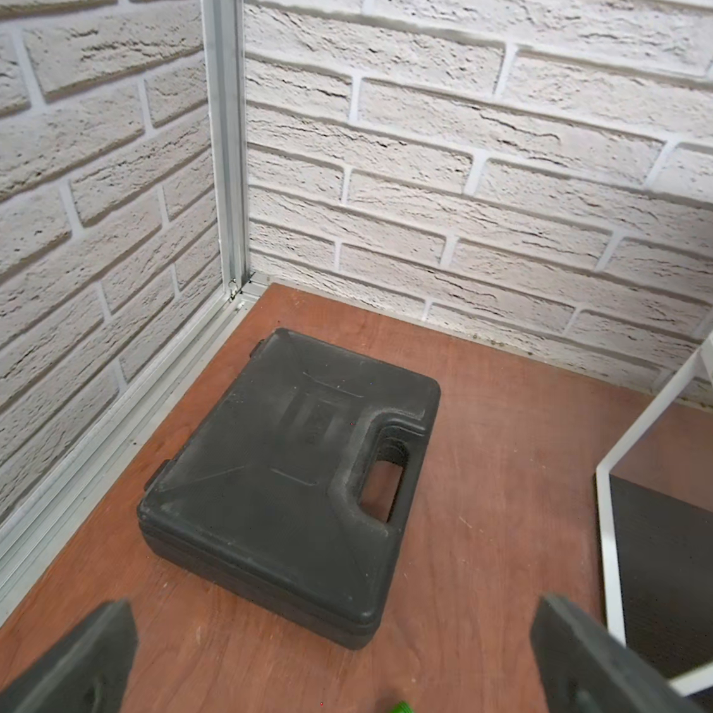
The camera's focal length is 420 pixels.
the black plastic case at pixel (251, 512) measured width = 18.5 cm
